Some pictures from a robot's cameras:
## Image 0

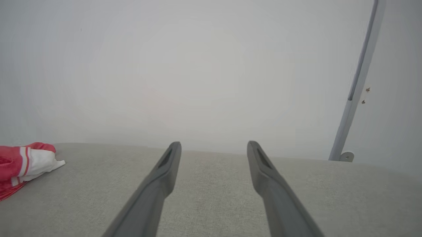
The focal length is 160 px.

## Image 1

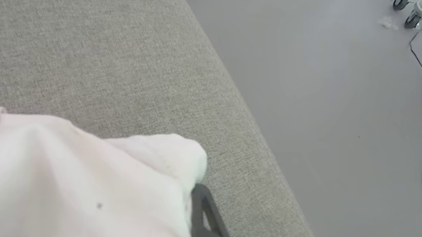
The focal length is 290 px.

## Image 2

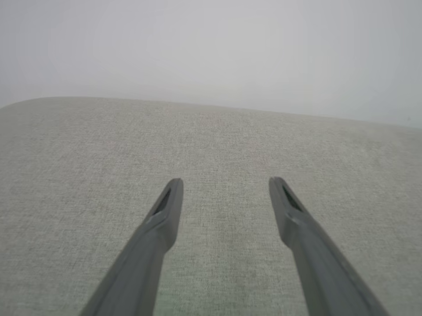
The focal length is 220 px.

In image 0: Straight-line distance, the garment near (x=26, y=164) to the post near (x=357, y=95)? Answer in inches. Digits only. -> 33.6
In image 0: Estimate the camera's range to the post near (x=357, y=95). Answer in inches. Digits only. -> 18.8
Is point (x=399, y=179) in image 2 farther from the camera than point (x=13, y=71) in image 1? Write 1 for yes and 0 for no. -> 1
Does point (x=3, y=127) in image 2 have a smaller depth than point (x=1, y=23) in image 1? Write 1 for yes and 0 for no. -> 0
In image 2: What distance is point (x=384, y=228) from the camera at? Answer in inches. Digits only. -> 7.0
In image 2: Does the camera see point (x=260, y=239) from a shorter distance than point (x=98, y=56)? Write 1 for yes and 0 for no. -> 1
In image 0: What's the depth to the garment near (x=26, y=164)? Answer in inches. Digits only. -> 12.6
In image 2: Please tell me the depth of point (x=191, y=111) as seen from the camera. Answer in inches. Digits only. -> 13.6
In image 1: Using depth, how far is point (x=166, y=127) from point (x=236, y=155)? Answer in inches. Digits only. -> 2.1
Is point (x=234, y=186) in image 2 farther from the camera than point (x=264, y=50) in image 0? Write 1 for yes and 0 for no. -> 0
